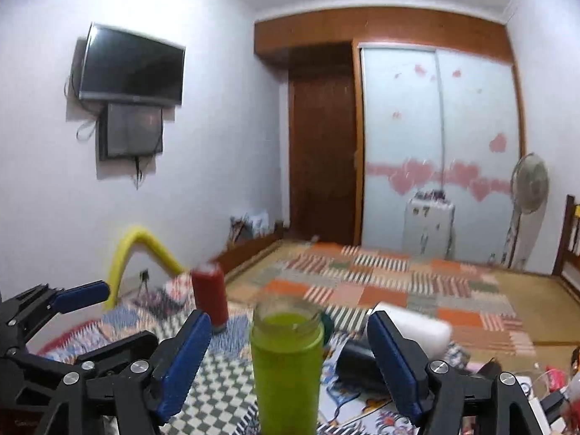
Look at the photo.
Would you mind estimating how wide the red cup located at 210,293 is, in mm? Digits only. 58
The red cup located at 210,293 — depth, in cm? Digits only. 42.6
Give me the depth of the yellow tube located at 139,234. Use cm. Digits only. 126.4
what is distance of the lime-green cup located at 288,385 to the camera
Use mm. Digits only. 188
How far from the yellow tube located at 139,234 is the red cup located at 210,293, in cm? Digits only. 109.7
